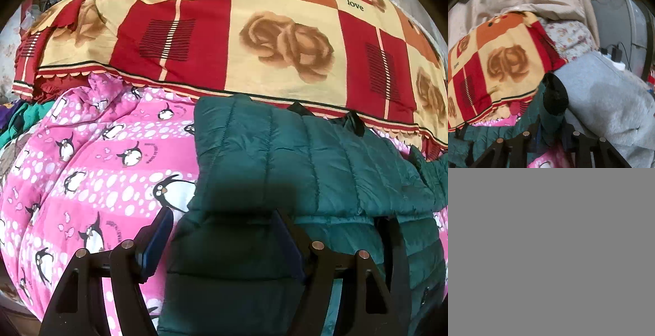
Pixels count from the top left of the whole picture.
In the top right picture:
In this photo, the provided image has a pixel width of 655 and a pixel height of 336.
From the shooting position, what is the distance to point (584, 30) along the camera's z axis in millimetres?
393

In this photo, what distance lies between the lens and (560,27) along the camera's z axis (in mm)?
368

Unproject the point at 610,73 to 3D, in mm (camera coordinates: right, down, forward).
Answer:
(147, -30, 182)

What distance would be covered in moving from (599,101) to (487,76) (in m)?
0.387

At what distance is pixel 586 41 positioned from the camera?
1.300 feet

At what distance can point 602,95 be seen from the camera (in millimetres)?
140

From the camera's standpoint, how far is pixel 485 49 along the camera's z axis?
0.938ft

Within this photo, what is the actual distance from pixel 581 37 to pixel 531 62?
11.61 inches

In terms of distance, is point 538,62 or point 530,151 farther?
point 538,62

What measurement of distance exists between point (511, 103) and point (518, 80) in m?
0.089

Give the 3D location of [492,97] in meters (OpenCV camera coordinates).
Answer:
(-0.236, 0.046, 0.292)

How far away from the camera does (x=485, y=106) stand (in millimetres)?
287

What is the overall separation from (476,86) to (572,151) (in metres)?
0.424

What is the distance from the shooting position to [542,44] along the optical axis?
28.9 centimetres

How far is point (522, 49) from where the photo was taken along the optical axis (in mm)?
277

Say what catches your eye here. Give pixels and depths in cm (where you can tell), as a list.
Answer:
- jacket [481,137]
- grey appliance [618,20]
- grey fleecy blanket [611,96]: 12.9 cm

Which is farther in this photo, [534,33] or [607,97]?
[534,33]

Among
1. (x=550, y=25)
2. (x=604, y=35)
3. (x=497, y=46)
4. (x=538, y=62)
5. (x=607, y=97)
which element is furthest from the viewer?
(x=604, y=35)
